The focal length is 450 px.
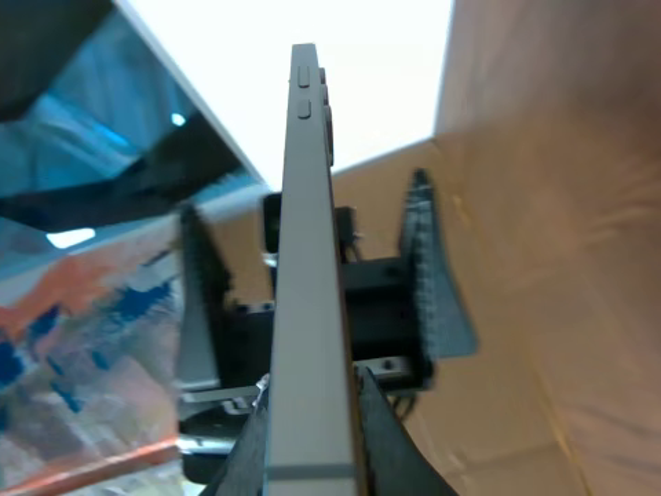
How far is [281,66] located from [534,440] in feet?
2.403

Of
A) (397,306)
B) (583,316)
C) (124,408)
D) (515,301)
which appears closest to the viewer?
(397,306)

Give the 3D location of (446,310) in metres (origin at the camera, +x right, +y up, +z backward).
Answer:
(0.046, -0.025, -0.181)

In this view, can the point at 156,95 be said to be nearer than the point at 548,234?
No

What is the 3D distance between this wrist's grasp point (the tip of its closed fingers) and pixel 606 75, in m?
0.361

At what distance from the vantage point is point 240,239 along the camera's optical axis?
89.7 centimetres

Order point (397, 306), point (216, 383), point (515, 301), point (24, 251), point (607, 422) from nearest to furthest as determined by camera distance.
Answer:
1. point (216, 383)
2. point (397, 306)
3. point (607, 422)
4. point (515, 301)
5. point (24, 251)

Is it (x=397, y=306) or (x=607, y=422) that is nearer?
(x=397, y=306)

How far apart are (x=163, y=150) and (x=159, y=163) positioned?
0.138 feet

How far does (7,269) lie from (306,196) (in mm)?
1128

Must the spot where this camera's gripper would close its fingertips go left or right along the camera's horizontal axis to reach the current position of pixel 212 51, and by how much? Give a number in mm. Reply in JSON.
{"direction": "left", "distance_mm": 136}

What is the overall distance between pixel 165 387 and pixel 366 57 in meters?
0.702

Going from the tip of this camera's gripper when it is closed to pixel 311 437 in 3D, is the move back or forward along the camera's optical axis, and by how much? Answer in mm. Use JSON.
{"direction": "back", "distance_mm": 36}

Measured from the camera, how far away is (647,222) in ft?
1.163

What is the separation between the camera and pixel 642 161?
1.098 feet

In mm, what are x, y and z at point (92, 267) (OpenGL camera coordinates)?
(-515, -43, -940)

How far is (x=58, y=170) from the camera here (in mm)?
733

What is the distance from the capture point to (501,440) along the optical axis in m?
0.791

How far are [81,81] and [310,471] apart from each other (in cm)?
66.1

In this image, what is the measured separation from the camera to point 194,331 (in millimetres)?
183

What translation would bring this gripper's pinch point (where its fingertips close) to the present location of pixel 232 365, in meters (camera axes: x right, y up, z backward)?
(-0.040, -0.019, -0.105)

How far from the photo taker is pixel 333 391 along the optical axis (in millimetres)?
63

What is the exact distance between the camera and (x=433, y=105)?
79.8cm

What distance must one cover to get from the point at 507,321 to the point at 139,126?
2.356ft

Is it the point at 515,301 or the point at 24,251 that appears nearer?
the point at 515,301

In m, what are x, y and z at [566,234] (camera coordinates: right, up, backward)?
(0.255, 0.014, -0.495)

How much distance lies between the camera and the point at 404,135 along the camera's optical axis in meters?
0.879
